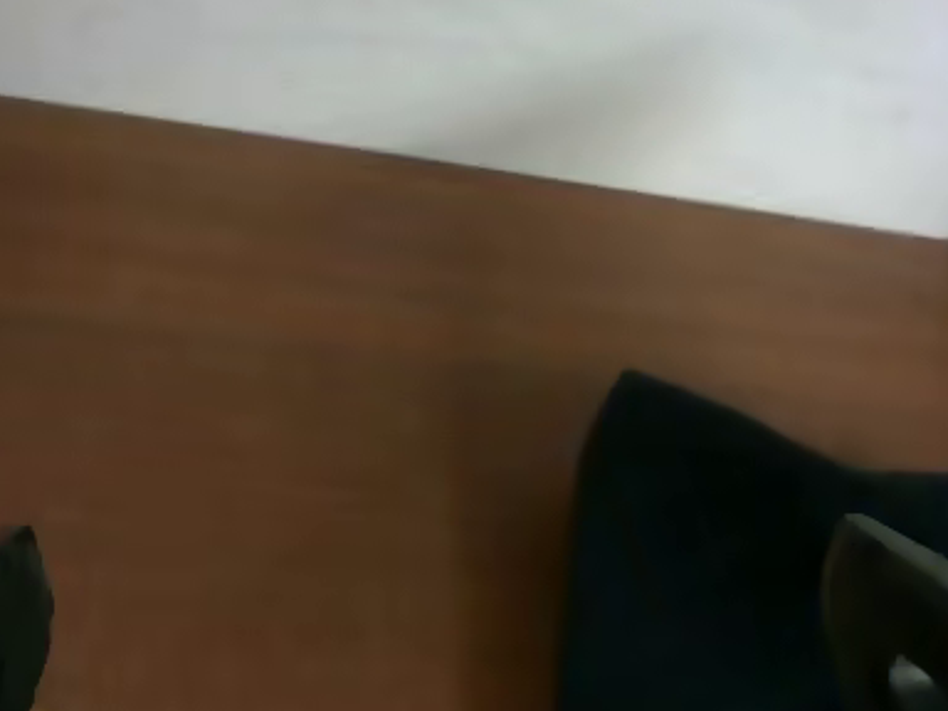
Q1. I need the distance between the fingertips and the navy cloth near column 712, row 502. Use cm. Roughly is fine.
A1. Looks like 34 centimeters.

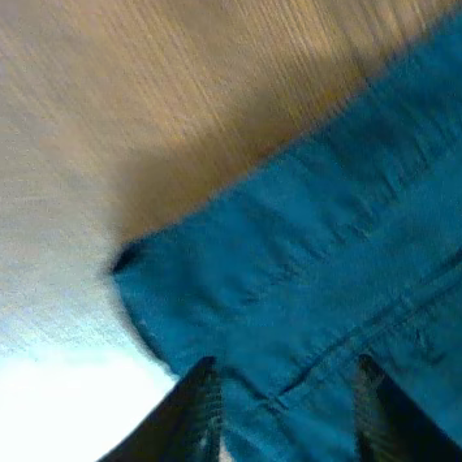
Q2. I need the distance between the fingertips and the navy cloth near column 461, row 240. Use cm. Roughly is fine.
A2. Looks like 14 centimeters.

